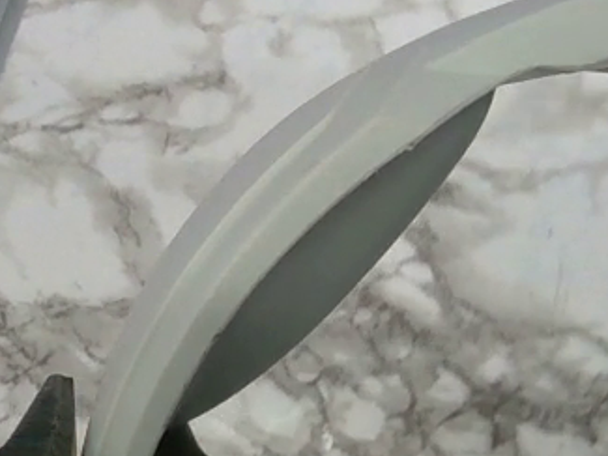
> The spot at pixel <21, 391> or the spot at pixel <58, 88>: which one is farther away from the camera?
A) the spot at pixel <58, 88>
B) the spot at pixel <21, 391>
A
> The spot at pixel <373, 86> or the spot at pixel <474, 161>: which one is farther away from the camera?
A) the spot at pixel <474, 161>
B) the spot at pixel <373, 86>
A
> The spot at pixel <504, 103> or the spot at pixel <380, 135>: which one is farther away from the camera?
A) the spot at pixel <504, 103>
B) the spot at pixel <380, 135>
A
